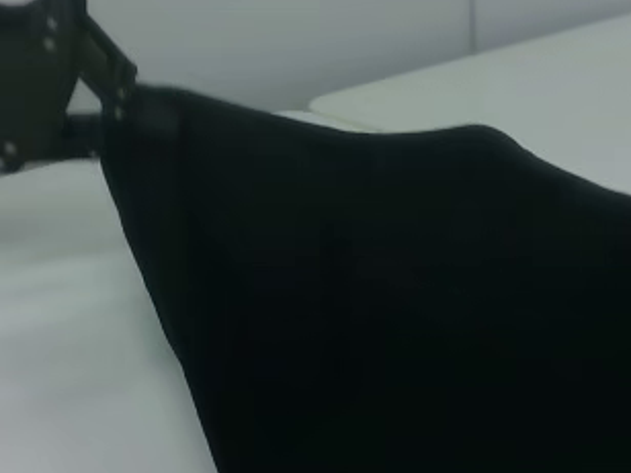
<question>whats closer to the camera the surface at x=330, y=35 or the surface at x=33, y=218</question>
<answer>the surface at x=33, y=218</answer>
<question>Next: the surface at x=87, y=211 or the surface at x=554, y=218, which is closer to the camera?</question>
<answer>the surface at x=554, y=218</answer>
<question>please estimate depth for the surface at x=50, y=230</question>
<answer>66.0 cm</answer>
